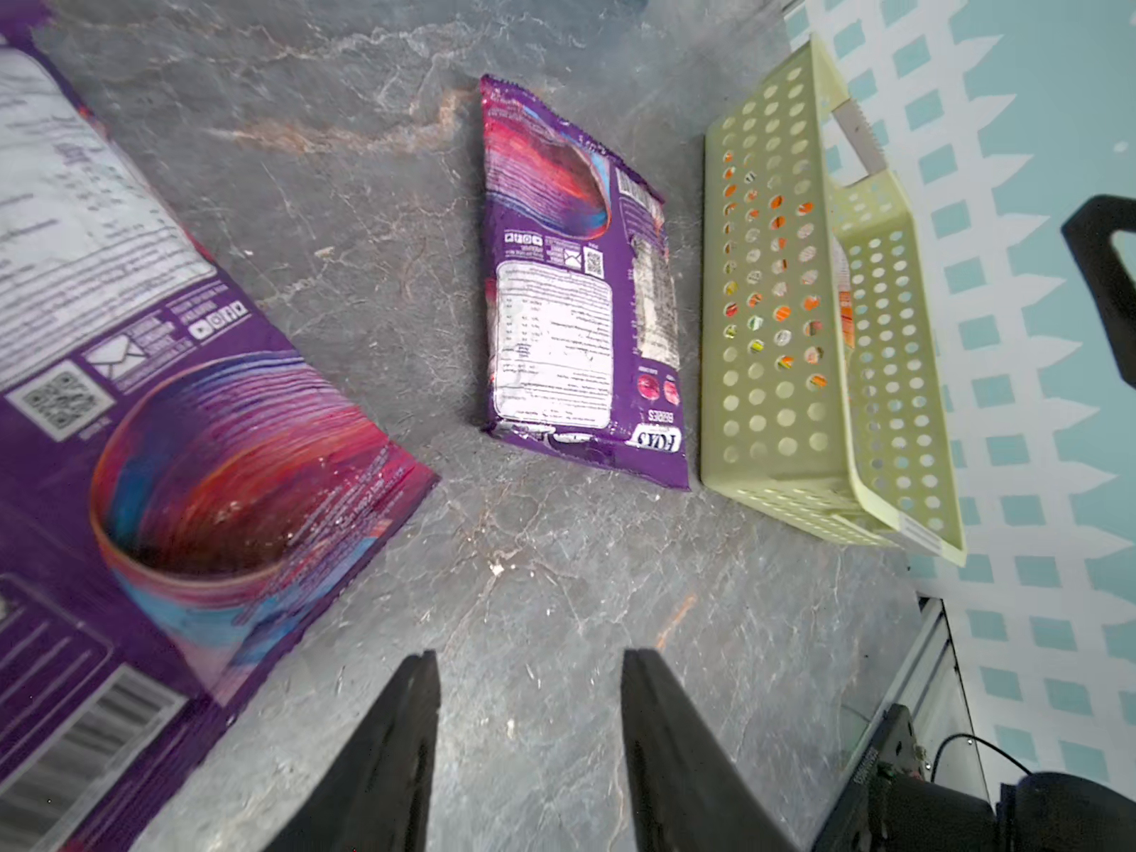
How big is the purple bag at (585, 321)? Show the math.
True size: about 15.6 cm
Opposite edges: (582, 131), (588, 464)
Size in pixels = sqrt((588 - 582)^2 + (464 - 131)^2) = 333 px
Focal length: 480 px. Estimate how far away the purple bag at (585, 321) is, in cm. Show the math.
Depth = focal length * true size / size in pixels = 480 * 15.6 / 333 = 22.5 cm
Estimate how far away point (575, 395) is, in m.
0.20
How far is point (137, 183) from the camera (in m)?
0.12
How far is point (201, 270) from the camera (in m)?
0.12
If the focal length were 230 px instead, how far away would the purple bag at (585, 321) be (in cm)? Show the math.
Depth = focal length * true size / size in pixels = 230 * 15.6 / 333 = 10.8 cm
